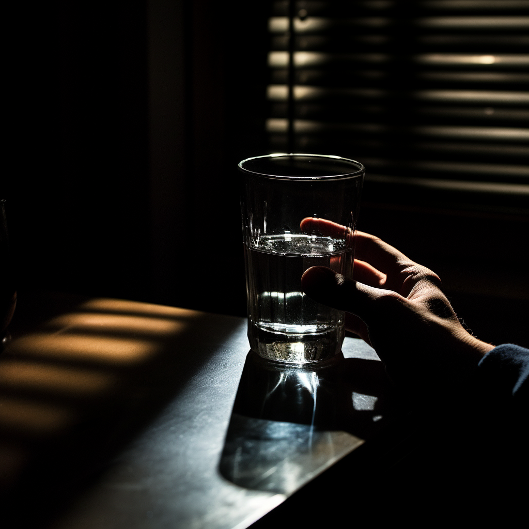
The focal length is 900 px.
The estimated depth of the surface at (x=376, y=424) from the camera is 53.8 centimeters.
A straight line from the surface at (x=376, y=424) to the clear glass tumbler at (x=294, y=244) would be 14.0 centimeters long.
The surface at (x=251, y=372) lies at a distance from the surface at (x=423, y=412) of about 11.5 centimeters.
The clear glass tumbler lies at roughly 61.1 centimeters from the camera.
